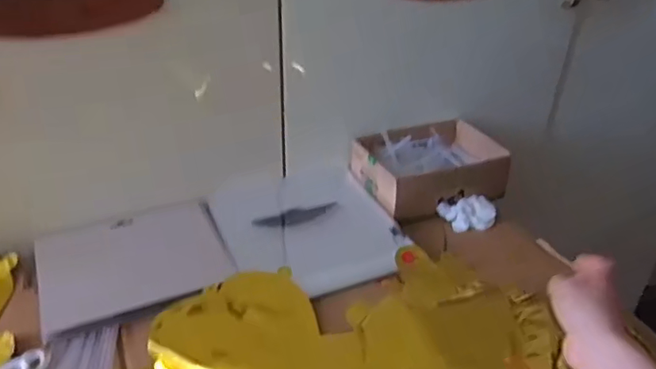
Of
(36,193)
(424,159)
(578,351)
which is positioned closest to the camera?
(578,351)

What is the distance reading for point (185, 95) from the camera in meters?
0.717

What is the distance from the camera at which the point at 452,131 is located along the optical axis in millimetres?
844

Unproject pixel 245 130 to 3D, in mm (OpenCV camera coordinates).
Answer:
(-108, -71, 721)

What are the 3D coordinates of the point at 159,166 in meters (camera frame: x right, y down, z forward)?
(-0.217, -0.023, 0.710)

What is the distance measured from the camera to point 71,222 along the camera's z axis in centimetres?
66.8

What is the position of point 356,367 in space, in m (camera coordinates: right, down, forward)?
(0.025, 0.162, 0.491)

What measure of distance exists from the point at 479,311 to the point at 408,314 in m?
0.074

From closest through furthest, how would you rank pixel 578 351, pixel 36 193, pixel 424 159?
pixel 578 351
pixel 36 193
pixel 424 159

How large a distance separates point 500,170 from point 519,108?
0.258 metres

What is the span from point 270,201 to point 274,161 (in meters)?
0.055

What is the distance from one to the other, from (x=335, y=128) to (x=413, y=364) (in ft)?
1.185

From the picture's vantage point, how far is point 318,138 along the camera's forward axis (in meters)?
0.746

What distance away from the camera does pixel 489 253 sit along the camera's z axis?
73.6cm

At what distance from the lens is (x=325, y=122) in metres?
0.735

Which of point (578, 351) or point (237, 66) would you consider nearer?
point (578, 351)

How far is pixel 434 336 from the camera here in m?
0.486

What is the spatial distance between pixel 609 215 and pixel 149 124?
955 millimetres

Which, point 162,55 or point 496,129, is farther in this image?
point 496,129

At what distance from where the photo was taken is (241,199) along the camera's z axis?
28.48 inches

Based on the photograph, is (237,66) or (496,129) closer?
(237,66)

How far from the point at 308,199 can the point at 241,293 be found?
226 millimetres

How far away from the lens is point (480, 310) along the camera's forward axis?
1.744 feet
